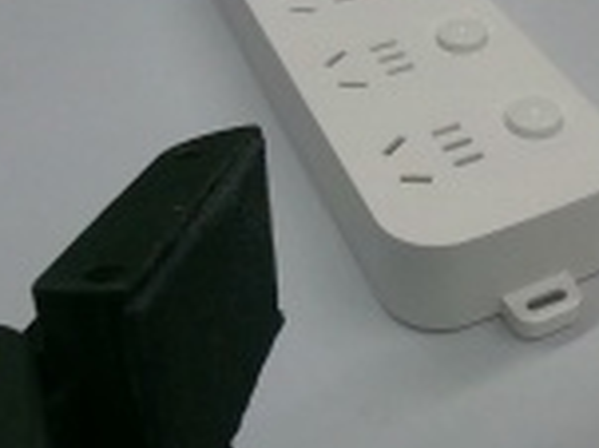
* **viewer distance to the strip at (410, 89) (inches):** 9.2
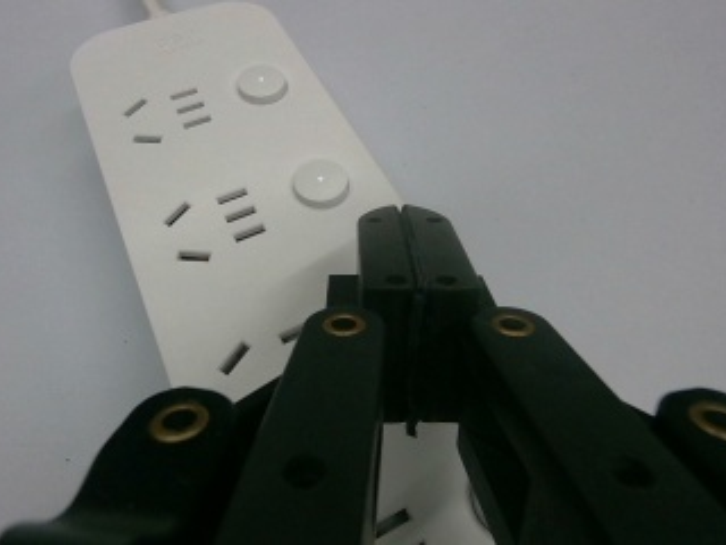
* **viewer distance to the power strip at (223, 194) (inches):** 5.0
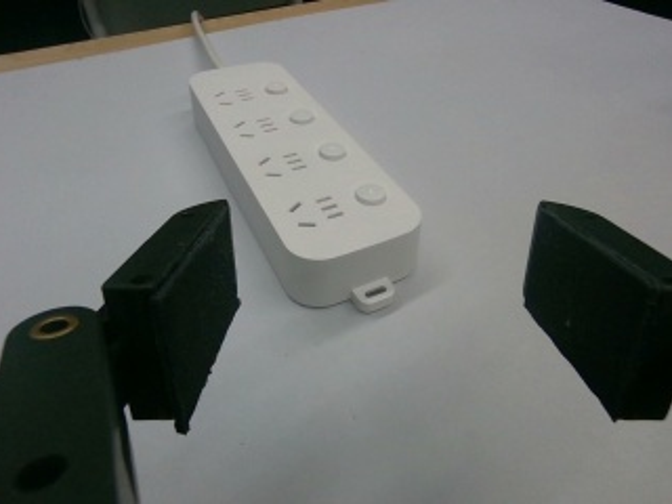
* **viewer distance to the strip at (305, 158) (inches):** 9.6
